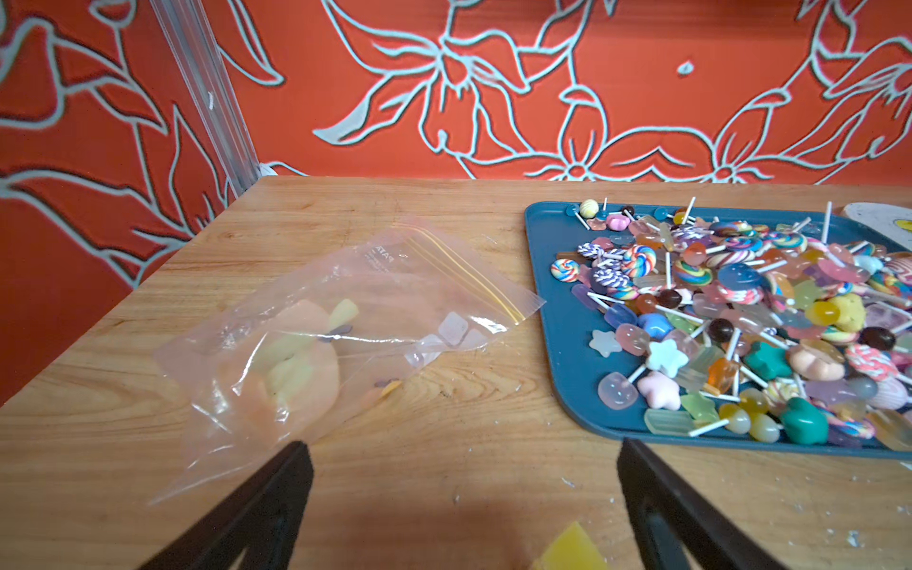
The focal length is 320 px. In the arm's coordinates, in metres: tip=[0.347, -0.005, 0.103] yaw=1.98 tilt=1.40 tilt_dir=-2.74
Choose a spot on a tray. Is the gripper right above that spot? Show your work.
Tray: pixel (555, 232)
Where the gripper would land: (460, 557)
Offset right in the image ~ 0.107 m
Offset up in the image ~ 0.263 m
Image right, in the arm's axes = (cos(yaw), sin(yaw)) = (cos(1.98), sin(1.98)) = (-0.398, 0.917)
Image up, in the arm's axes = (-sin(yaw), cos(yaw)) = (-0.917, -0.398)
Move = offset right * image right + offset up * image up = 0.107 * (-0.398, 0.917) + 0.263 * (-0.917, -0.398) = (-0.284, -0.007) m
Goal = tip + move = (0.347, -0.005) + (-0.284, -0.007) = (0.063, -0.012) m
Distance to move = sqrt((-0.284)**2 + (-0.007)**2) = 0.284 m
Lined up (within 0.02 m)? 0.284 >= 0.02, so no
